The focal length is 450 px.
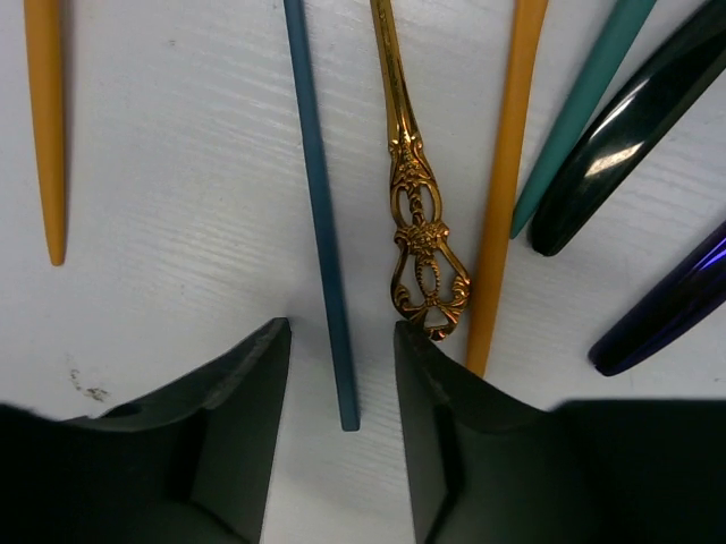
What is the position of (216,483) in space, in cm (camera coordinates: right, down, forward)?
(-2.3, 3.3, 7.1)

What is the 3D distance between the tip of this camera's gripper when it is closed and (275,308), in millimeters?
24

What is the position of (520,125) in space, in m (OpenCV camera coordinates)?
(0.044, -0.042, 0.121)

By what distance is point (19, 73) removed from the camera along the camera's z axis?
0.127 meters

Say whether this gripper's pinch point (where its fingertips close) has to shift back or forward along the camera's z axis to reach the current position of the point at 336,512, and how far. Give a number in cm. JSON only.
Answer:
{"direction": "forward", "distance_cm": 3.3}

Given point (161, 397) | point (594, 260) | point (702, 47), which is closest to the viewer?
point (161, 397)

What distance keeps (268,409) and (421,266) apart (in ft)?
0.205

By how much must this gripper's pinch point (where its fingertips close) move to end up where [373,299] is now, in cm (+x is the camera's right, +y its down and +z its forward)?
(1.1, -1.0, -0.3)

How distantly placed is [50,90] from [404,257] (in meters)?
0.114

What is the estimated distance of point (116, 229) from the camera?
14.3 centimetres

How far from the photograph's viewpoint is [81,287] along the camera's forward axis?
5.97 inches

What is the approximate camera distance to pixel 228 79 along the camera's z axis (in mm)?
124

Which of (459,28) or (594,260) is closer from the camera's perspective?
(459,28)

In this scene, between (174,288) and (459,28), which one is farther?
(174,288)

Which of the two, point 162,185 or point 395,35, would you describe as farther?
point 162,185

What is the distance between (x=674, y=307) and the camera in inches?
5.34

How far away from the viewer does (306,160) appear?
0.425 feet

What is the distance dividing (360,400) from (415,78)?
108 mm

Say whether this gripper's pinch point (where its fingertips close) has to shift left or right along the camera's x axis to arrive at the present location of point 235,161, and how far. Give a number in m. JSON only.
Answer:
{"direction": "left", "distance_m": 0.031}

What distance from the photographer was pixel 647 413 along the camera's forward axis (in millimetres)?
33

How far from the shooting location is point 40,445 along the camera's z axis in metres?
0.037

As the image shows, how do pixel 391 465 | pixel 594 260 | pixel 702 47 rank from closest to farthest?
pixel 702 47 < pixel 594 260 < pixel 391 465

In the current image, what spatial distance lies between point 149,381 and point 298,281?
0.236ft

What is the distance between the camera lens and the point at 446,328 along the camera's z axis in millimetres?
145

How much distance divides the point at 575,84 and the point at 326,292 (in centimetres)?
9.3

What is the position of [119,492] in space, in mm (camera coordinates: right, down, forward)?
(-27, 24, 49)
